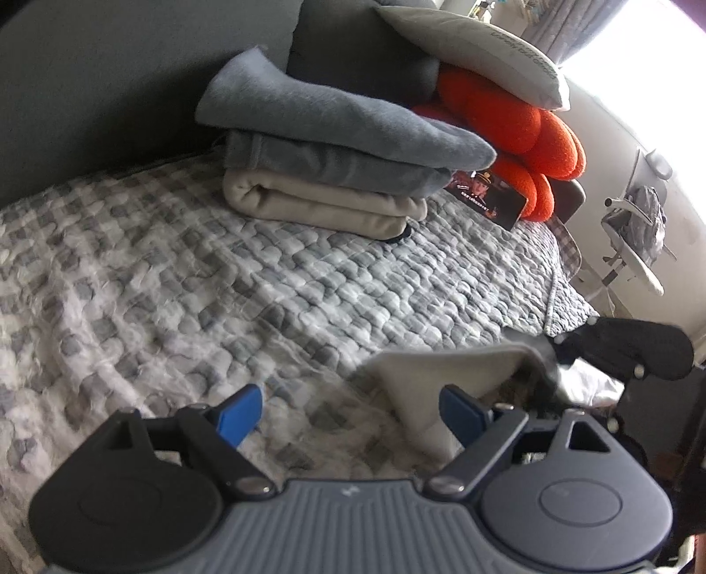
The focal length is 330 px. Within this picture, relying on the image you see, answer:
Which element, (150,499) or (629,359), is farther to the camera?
(629,359)

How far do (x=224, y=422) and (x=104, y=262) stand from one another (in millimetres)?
177

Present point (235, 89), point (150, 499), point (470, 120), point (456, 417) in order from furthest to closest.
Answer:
point (470, 120) > point (235, 89) > point (456, 417) > point (150, 499)

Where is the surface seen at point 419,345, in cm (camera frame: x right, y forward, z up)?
(5.5, 25.5, -2.7)

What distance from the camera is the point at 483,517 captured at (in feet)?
0.16

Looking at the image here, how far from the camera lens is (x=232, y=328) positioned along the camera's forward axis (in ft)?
0.67

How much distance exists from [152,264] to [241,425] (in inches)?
6.30

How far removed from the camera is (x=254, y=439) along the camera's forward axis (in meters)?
0.16

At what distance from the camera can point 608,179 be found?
5.197 ft

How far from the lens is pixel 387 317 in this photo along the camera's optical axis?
10.30 inches

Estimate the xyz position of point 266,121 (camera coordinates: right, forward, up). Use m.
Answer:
(-0.059, 0.200, 0.134)

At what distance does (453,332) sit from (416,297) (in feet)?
0.15

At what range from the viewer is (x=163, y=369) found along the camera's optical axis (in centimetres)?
16.6

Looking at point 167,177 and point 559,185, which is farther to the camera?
point 559,185

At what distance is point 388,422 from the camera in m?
0.19

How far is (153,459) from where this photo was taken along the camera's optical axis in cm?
6.1

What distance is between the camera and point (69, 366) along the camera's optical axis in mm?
135

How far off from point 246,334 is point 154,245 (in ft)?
0.35

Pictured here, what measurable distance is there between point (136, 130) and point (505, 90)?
57.5 cm

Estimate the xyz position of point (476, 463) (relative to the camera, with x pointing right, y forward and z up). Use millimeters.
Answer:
(29, 66, -35)

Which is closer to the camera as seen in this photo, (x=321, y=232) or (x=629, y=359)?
(x=629, y=359)

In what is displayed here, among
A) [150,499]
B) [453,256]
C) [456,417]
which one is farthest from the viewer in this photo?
[453,256]

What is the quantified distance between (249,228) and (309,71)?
349 mm
